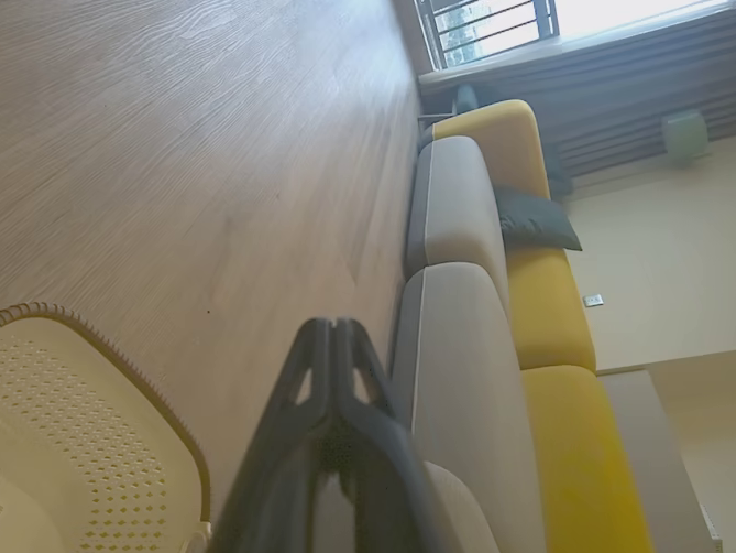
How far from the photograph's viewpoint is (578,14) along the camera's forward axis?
142.38 inches

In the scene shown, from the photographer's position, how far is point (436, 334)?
168.9cm

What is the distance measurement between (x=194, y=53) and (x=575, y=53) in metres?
3.230

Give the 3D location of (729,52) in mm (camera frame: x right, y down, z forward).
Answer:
(2301, -1428, 3436)

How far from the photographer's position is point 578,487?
1759 millimetres

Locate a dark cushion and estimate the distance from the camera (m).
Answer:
(533,219), 2.877 m

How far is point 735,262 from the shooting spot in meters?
2.876

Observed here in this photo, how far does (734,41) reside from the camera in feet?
11.152

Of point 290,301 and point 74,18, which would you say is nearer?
point 74,18

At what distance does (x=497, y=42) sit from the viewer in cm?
377.9

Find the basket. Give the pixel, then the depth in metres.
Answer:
[109,550], 0.530 metres

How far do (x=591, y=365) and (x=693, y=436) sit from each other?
656 millimetres

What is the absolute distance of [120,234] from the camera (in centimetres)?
71.5

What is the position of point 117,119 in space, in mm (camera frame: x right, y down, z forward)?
(-362, -226, 754)

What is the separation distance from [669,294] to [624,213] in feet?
2.805

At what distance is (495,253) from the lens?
7.472 ft

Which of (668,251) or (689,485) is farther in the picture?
(668,251)

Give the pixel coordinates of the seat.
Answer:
(460,385)

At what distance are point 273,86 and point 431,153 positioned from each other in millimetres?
1619

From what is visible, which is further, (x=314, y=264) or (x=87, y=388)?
(x=314, y=264)
